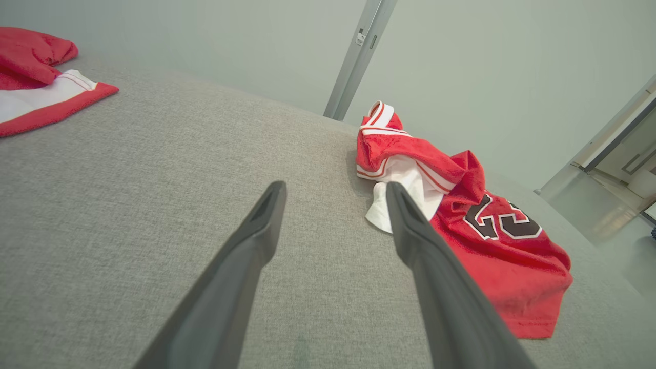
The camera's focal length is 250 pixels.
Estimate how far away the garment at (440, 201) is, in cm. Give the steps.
Real size ≈ 27.5 cm
Endpoints: (358, 137), (561, 297)
Size in pixels = sqrt((561 - 358)^2 + (297 - 137)^2) = 258 px
Depth = focal length * real size / size in pixels = 250 * 27.5 / 258 = 26.6 cm
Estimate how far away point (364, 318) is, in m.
0.180
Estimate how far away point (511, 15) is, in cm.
65.4
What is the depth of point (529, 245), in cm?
27.4
